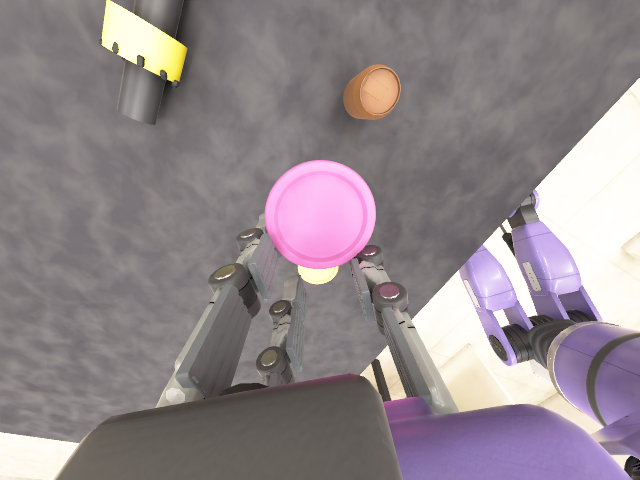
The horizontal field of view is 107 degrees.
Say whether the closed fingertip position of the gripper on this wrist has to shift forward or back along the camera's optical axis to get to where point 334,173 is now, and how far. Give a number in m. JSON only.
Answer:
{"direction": "back", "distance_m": 0.034}

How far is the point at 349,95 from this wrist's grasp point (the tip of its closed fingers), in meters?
0.227

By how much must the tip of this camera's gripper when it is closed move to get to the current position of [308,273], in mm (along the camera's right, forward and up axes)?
(-19, 236, -39)

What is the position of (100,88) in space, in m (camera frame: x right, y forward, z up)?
(-0.290, 0.311, 0.200)

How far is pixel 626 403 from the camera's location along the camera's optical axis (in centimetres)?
41.0

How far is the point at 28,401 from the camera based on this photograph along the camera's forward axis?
602 millimetres

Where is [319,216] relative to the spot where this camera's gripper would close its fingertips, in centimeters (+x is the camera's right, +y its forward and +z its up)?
(0.0, -2.5, 2.9)

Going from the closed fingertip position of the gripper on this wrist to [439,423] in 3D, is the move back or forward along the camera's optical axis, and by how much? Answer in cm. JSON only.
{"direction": "back", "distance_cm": 11.7}

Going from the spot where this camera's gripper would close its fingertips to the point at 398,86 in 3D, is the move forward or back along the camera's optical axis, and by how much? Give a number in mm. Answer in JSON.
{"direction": "forward", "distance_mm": 94}

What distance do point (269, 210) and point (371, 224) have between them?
0.056 metres

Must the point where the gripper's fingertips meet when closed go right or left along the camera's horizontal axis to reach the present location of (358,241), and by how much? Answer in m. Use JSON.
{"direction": "right", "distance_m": 0.022}

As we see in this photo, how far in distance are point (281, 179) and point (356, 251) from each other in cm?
5.7

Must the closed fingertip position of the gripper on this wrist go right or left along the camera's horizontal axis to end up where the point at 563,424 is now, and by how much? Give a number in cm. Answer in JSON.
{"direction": "right", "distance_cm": 3.4}

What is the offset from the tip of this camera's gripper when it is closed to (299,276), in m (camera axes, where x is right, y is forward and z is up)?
(-0.015, 0.025, -0.011)

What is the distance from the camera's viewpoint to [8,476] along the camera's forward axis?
2.382 m

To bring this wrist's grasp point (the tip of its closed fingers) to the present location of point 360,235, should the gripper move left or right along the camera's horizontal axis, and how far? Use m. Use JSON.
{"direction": "right", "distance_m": 0.023}

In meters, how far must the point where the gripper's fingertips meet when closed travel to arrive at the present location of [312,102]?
0.277

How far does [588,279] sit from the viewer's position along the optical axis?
1.614 metres

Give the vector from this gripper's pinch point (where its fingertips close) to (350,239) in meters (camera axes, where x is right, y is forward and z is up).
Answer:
(0.017, -0.020, 0.017)

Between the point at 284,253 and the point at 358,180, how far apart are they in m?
0.056
